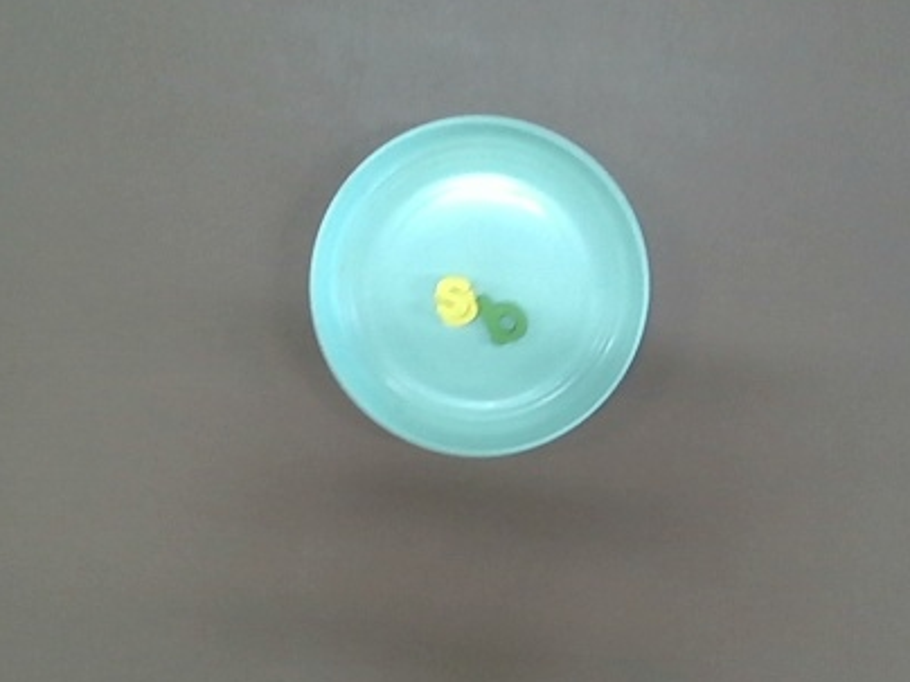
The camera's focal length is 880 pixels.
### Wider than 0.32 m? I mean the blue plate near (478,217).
Nope

